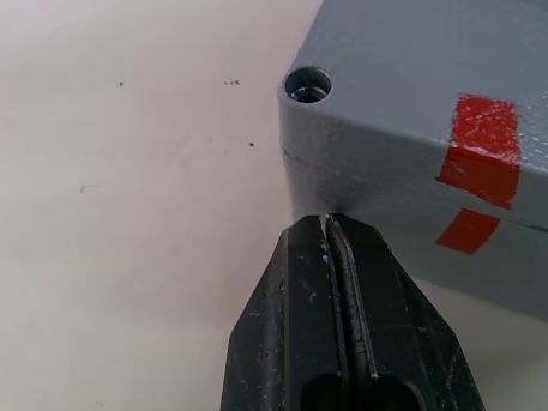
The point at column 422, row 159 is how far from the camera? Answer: approx. 7.2 centimetres
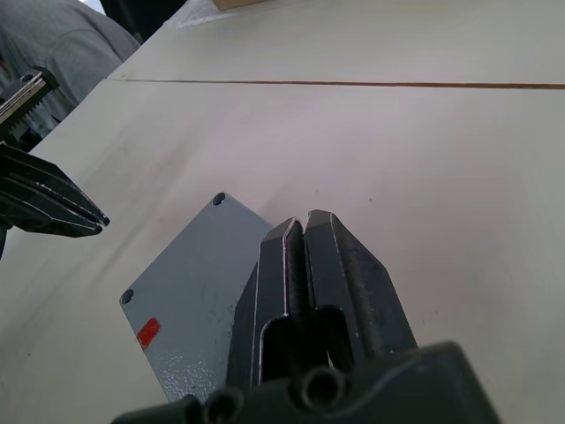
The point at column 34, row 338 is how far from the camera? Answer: approx. 24.6 centimetres
